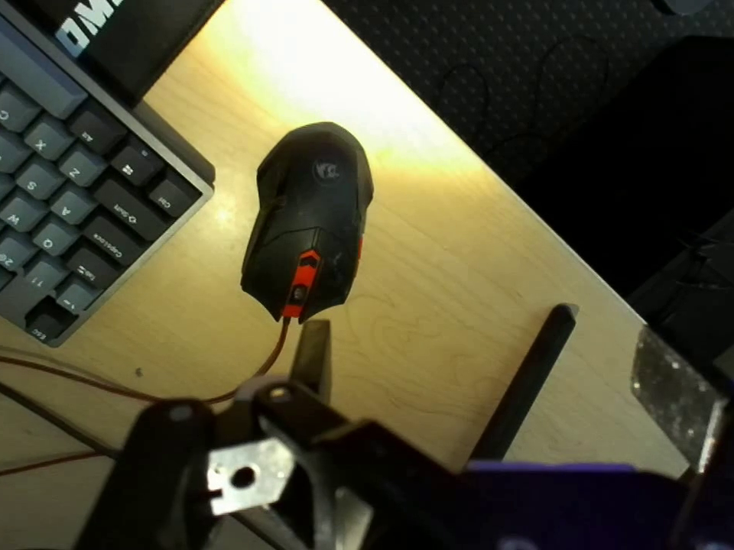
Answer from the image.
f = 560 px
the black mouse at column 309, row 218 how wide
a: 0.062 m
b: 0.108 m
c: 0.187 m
a: 0.062 m
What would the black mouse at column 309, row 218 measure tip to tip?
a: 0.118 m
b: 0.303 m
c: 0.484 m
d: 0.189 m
a: 0.118 m
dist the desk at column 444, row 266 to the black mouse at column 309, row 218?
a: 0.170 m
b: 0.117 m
b: 0.117 m
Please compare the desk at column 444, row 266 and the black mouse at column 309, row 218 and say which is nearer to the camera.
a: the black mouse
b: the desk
a: the black mouse
